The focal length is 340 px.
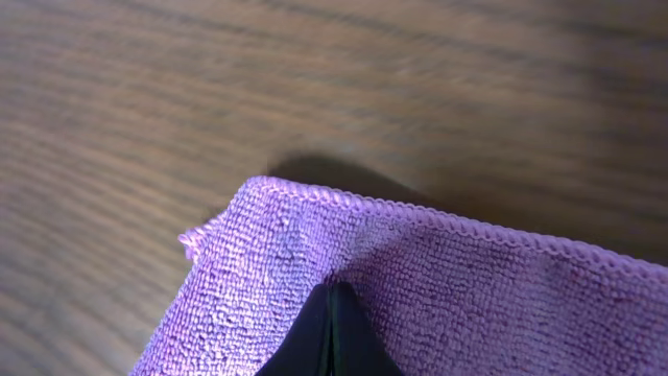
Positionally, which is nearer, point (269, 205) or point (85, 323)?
point (269, 205)

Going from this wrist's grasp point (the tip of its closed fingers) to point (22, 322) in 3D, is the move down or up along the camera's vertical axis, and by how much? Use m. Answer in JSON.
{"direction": "down", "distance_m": 0.022}

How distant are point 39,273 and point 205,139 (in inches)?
3.75

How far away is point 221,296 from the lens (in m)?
0.105

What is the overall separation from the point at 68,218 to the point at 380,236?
0.420 ft

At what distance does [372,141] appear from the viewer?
0.334ft

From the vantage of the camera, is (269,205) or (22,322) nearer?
(269,205)

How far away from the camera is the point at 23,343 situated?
0.139 m

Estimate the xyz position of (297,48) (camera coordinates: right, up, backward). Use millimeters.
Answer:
(-11, 45, -111)

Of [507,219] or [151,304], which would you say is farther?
[151,304]

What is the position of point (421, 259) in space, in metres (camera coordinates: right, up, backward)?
(0.025, -0.020, -0.092)

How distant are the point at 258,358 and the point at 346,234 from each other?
0.154 ft

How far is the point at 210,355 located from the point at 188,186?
0.056 m

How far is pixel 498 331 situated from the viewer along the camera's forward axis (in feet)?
0.285

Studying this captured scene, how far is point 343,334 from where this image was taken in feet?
0.213

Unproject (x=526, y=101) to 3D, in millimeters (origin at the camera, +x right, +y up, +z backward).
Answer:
(53, 23, -90)

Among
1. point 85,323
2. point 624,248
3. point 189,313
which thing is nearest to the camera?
point 624,248

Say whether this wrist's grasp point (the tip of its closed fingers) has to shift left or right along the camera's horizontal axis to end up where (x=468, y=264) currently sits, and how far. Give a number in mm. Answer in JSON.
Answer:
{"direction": "right", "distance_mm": 37}

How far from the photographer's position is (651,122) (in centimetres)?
8.2

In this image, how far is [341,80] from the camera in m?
0.106

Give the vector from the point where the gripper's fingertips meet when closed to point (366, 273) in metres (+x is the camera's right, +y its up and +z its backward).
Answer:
(0.010, 0.010, -0.001)

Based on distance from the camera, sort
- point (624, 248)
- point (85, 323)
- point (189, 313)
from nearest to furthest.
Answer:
1. point (624, 248)
2. point (189, 313)
3. point (85, 323)

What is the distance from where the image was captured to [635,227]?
82 millimetres

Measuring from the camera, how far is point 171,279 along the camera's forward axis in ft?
0.394

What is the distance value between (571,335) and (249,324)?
0.087 metres

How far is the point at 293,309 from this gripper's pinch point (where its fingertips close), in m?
0.013

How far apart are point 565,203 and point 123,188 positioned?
0.480 feet
